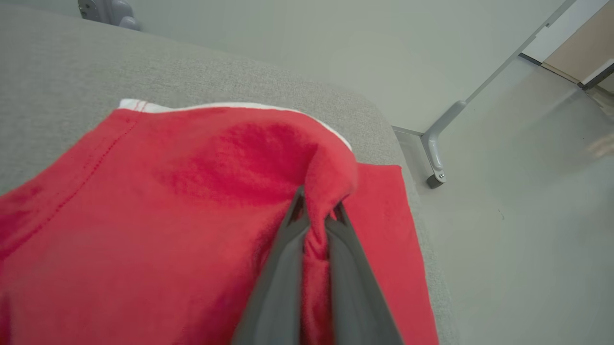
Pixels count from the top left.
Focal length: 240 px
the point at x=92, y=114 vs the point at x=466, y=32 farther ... the point at x=466, y=32
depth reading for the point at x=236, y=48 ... 58.6 cm
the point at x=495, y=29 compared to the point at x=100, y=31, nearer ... the point at x=100, y=31
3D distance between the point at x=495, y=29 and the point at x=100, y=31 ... 84.6 cm
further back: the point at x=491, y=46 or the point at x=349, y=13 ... the point at x=491, y=46
